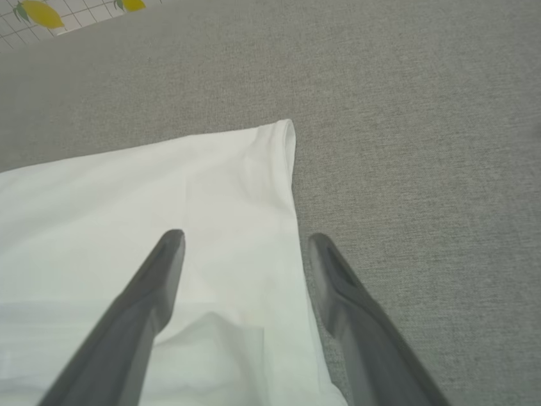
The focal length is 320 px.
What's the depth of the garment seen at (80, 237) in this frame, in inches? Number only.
8.2
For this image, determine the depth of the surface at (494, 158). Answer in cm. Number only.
19.8
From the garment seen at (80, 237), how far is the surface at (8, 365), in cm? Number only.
8.9
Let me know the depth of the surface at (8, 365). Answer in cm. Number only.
17.5
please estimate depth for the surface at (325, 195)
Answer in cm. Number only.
19.9
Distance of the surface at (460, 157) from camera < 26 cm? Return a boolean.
true
